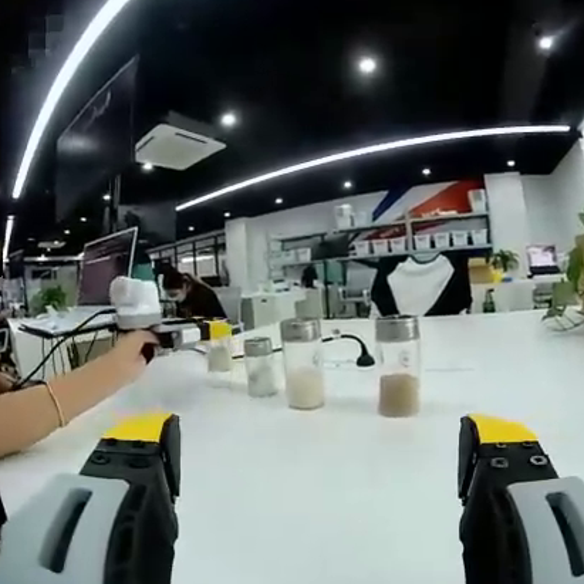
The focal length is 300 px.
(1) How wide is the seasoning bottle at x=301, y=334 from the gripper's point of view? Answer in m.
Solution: The seasoning bottle at x=301, y=334 measures 0.05 m across.
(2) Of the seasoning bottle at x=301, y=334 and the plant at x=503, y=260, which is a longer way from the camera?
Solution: Looking at the seasoning bottle at x=301, y=334 and the plant at x=503, y=260, the one further back is the plant.
